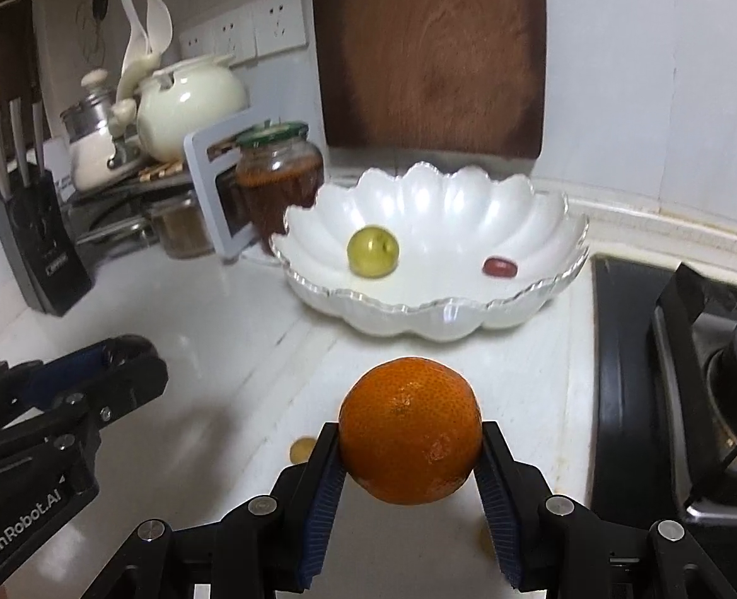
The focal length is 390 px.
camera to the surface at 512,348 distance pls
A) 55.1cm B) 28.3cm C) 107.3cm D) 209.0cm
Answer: B)
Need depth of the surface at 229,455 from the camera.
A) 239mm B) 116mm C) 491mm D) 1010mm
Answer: A)
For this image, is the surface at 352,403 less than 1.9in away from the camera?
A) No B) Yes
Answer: A)
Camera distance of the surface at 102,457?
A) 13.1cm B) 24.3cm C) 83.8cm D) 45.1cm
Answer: B)
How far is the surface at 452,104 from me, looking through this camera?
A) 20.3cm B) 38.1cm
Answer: B)
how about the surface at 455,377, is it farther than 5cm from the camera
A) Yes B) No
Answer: A)
